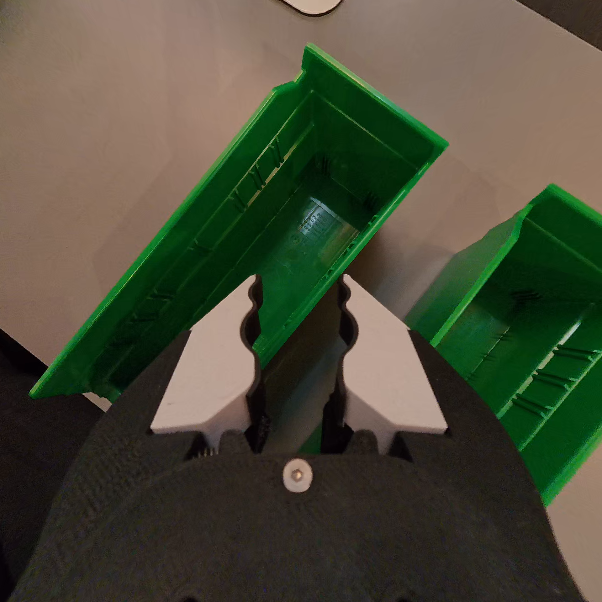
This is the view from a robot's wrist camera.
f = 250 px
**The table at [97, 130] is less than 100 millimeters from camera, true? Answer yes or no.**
no

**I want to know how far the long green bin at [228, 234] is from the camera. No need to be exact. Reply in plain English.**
Seen from the camera, the long green bin at [228, 234] lies at a depth of 200 millimeters.

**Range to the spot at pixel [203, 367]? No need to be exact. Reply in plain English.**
Seen from the camera, the spot at pixel [203, 367] lies at a depth of 77 millimeters.

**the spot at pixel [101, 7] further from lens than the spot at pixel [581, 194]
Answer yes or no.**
yes

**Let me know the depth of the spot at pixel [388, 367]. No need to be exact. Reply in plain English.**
From where the picture was taken, the spot at pixel [388, 367] is about 78 millimeters away.

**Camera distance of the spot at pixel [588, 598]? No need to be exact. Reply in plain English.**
In camera coordinates, the spot at pixel [588, 598] has a depth of 224 millimeters.

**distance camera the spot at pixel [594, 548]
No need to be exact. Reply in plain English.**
Measured from the camera, the spot at pixel [594, 548] is 225 millimeters away.

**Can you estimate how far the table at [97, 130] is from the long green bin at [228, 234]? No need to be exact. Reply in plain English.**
The actual distance between the long green bin at [228, 234] and the table at [97, 130] is close to 219 millimeters.

